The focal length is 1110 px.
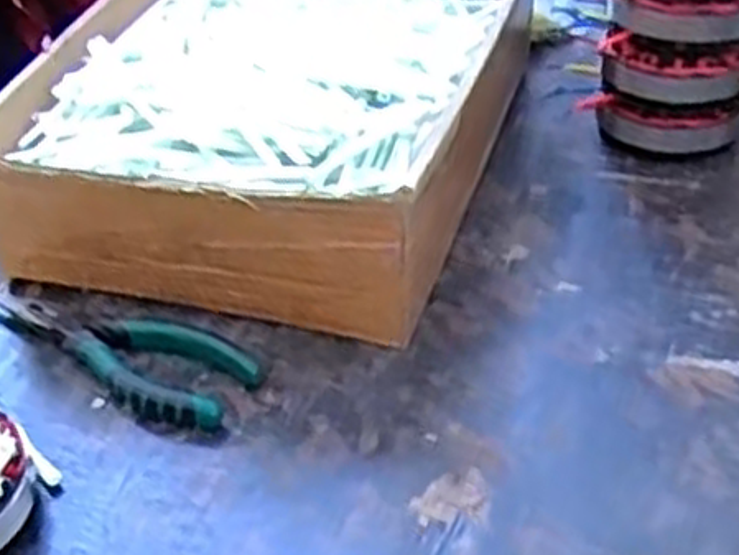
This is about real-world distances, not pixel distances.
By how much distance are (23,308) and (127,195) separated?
9.6 centimetres

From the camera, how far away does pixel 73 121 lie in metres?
0.59

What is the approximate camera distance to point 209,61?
1.971 feet

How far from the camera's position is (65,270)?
584mm

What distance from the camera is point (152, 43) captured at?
0.64m

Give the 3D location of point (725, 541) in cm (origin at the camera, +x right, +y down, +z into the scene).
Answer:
(14.0, 10.4, 44.9)

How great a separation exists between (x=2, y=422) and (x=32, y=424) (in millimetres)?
39

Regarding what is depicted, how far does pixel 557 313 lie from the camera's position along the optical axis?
563 millimetres

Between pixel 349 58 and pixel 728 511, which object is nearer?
pixel 728 511

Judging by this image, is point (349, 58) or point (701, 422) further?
point (349, 58)

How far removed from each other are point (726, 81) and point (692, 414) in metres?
0.23

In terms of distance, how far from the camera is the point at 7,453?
45.3 centimetres

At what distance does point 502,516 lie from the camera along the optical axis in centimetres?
46.2

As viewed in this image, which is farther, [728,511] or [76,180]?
[76,180]

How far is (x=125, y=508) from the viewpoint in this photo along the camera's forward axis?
473 mm

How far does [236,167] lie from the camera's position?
53.4 centimetres

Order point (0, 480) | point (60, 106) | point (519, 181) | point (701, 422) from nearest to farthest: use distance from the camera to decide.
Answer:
point (0, 480) → point (701, 422) → point (60, 106) → point (519, 181)

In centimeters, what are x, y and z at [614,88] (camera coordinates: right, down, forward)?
(14.5, -11.2, 66.8)

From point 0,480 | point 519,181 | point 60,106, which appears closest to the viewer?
point 0,480

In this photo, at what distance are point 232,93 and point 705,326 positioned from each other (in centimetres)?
26.2

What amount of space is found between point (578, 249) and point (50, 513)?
1.002ft

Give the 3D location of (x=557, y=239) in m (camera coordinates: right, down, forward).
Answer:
(0.102, -0.021, 0.613)

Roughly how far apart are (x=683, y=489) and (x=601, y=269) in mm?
152
